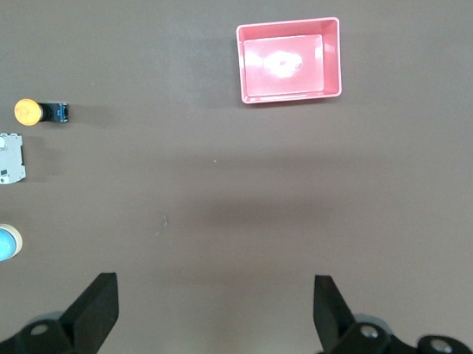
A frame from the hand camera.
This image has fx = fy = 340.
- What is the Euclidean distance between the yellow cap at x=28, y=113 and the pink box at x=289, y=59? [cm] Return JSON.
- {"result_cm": 40.0}
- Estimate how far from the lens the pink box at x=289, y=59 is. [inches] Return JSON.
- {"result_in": 21.1}
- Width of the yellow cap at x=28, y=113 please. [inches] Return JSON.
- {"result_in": 1.5}
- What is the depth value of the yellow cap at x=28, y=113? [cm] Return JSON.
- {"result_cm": 48.0}
